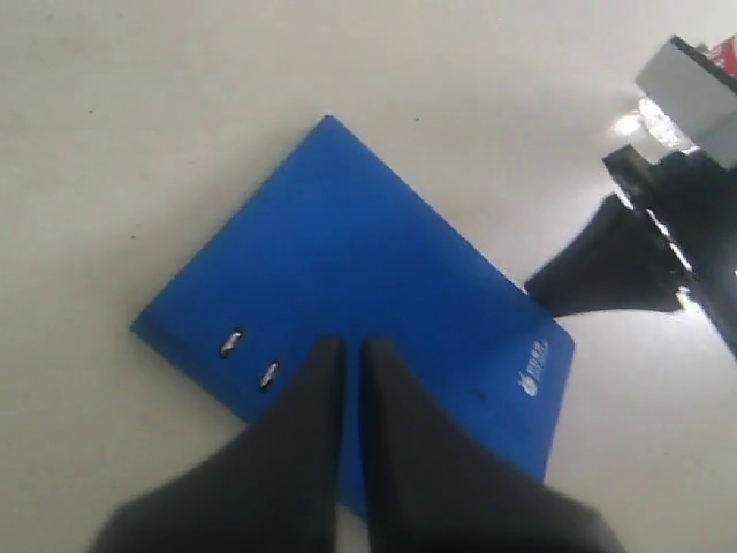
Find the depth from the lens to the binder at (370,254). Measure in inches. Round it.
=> 10 inches
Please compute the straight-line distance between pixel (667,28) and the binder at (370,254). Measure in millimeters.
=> 516 millimeters
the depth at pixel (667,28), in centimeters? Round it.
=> 60 centimeters
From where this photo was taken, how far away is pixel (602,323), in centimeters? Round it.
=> 37 centimeters
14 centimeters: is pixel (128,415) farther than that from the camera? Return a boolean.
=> True
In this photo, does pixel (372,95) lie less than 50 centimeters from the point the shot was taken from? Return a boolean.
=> True
